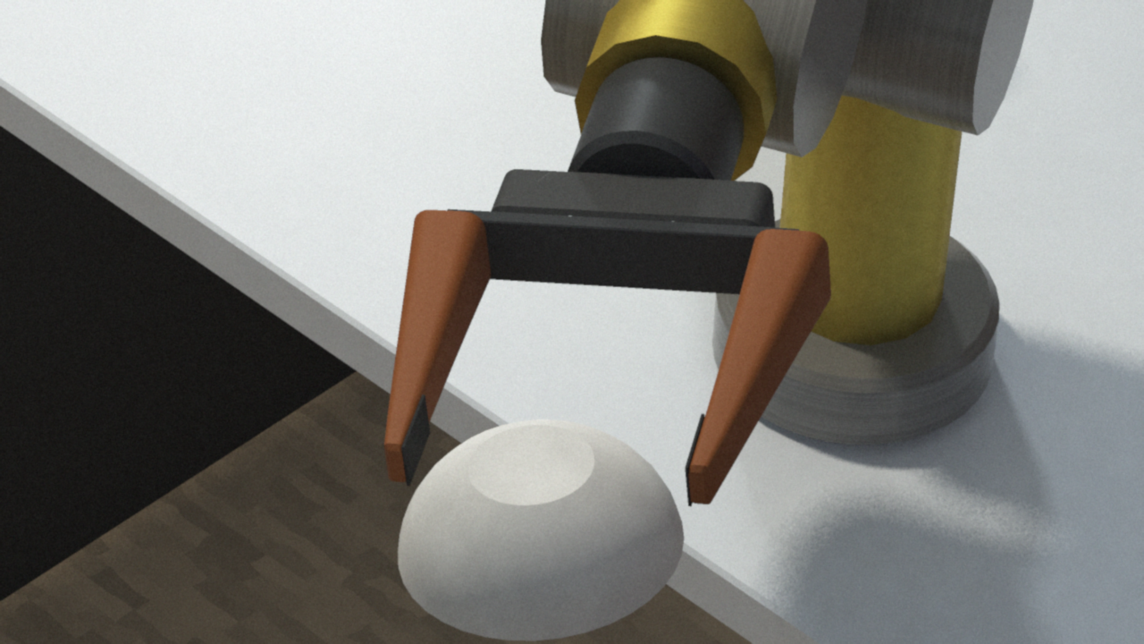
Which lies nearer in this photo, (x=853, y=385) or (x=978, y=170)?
(x=853, y=385)

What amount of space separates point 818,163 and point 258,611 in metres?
1.081

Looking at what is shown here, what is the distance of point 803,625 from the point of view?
4.879 feet

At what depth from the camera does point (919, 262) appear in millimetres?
1534

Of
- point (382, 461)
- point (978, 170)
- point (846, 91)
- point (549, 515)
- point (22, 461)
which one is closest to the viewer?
point (549, 515)

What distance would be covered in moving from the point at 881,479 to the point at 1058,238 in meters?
0.170

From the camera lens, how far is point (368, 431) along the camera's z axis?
2647mm

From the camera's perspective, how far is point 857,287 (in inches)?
60.43

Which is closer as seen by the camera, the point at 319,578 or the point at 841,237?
the point at 841,237

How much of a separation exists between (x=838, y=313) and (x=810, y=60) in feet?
0.661

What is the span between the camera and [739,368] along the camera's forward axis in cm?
121.7

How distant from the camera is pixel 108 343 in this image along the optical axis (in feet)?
8.106

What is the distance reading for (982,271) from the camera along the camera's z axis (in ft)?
5.213

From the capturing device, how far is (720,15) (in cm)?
134.2

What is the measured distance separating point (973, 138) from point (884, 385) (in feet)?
0.676

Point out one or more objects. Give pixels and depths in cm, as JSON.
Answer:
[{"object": "bowl", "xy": [539, 532], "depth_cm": 116.1}]

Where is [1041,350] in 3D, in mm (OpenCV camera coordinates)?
(189, 11, 1607)

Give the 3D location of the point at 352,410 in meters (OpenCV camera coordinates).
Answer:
(-0.146, 0.059, 2.662)
